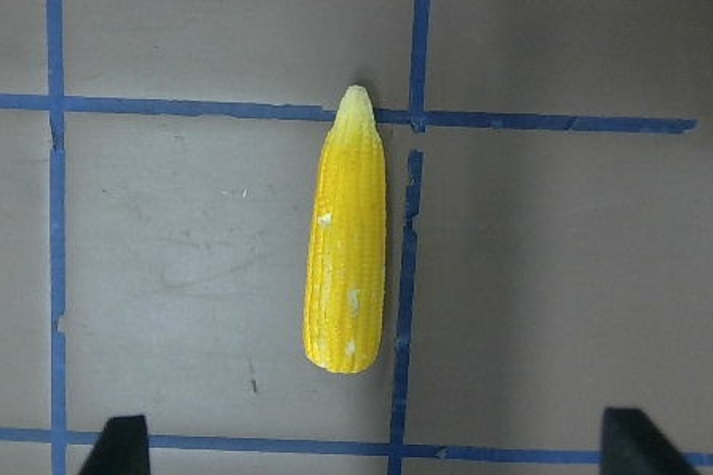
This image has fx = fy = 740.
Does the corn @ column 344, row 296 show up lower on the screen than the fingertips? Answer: No.
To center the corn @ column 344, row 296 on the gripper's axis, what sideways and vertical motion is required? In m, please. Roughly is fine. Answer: 0.01 m right, then 0.06 m down.
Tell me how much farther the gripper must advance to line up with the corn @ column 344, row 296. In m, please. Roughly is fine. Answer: 0.29 m.
